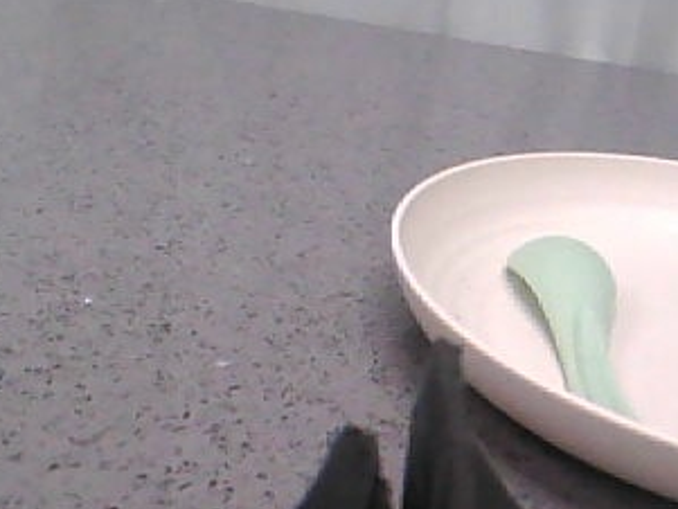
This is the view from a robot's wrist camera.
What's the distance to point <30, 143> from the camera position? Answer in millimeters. Roughly 463 millimeters.
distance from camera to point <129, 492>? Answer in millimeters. Roughly 258 millimeters.
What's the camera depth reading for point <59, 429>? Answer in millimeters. Roughly 279 millimeters.
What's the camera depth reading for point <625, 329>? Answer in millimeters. Roughly 357 millimeters.
